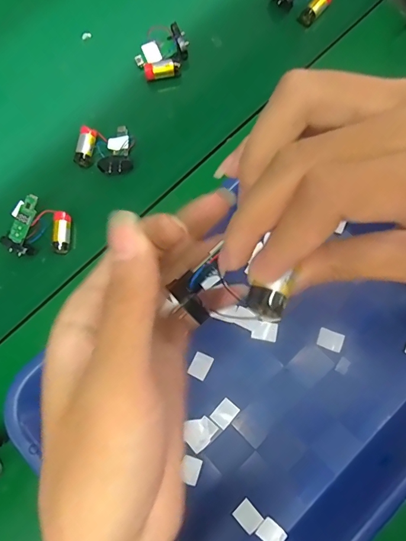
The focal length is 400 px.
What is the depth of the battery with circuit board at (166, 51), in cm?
40.8
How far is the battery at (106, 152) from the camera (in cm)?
38.3
